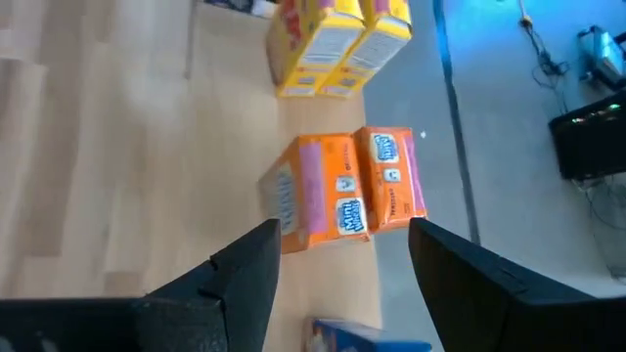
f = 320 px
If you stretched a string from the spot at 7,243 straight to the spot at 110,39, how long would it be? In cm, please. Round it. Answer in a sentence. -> The direct distance between the spot at 7,243 and the spot at 110,39 works out to 28 cm.
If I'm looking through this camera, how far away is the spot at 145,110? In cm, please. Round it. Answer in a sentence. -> The photo places the spot at 145,110 at a depth of 42 cm.
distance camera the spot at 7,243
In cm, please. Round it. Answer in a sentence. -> The distance between the lens and the spot at 7,243 is 33 cm.
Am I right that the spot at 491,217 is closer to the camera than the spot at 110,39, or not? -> No
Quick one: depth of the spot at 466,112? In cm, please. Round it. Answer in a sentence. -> Relative to the camera, the spot at 466,112 sits at a depth of 201 cm.
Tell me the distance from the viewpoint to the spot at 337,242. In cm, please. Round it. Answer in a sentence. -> From the lens, the spot at 337,242 is about 20 cm away.
